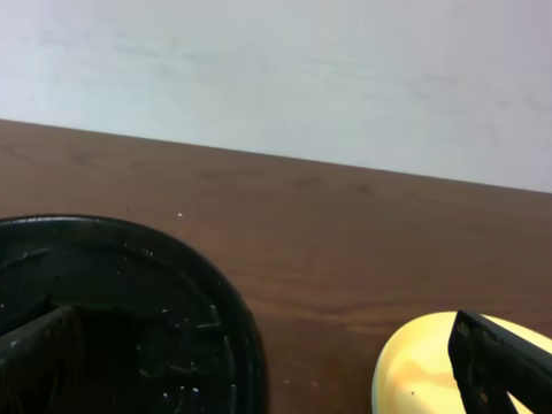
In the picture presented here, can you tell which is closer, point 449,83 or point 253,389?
point 253,389

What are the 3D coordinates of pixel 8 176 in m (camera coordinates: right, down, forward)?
(-0.349, -0.040, 0.468)

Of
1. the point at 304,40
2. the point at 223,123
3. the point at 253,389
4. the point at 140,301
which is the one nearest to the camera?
the point at 253,389

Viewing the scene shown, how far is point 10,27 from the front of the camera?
547 mm

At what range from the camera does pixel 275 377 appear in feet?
0.893

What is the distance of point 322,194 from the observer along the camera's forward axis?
52.5cm

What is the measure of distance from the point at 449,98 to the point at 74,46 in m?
0.572

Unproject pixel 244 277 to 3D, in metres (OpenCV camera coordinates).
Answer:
(-0.031, 0.068, 0.360)

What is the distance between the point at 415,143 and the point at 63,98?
0.576m

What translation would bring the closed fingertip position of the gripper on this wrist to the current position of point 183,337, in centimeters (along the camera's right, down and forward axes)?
(-6.8, 6.8, 19.4)

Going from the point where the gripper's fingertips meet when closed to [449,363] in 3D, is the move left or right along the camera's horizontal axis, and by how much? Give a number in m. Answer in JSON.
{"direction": "right", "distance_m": 0.131}

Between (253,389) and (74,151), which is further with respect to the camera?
(74,151)

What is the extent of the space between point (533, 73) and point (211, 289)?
0.533 metres

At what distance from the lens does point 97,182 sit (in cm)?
48.4

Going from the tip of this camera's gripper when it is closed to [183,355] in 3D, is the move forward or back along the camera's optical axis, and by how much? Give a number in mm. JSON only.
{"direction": "forward", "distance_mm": 180}

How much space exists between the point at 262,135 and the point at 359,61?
0.182m

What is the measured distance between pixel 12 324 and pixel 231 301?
0.170m

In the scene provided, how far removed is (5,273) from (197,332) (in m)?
0.184

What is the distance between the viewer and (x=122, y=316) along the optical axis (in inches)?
11.76

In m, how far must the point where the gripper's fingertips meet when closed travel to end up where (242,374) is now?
0.192

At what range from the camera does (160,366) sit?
0.265 m

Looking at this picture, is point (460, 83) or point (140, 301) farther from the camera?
point (460, 83)

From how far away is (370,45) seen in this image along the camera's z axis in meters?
0.530

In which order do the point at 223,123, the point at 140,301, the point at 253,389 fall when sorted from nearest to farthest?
the point at 253,389, the point at 140,301, the point at 223,123

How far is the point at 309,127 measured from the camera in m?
0.595

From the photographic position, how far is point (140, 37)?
1.782ft

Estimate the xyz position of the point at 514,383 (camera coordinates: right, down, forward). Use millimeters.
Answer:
(47, 35, 74)
